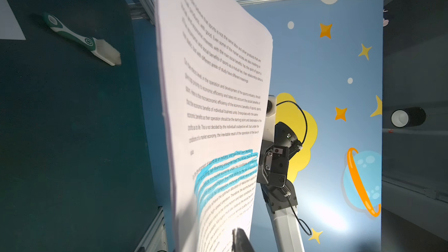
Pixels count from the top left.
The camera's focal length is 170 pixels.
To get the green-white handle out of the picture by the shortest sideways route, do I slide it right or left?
left

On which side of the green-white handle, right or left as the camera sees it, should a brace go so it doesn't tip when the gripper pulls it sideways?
right

